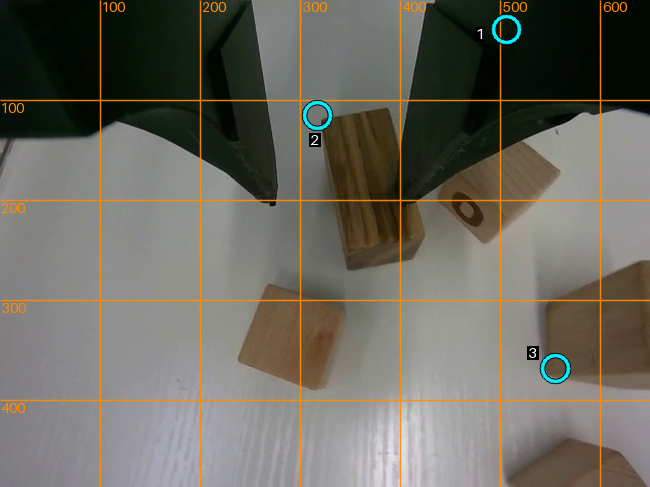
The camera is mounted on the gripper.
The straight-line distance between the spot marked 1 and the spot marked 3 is 13.0 cm.
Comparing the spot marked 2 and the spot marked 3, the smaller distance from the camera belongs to the spot marked 3.
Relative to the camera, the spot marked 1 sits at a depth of 6.5 cm.
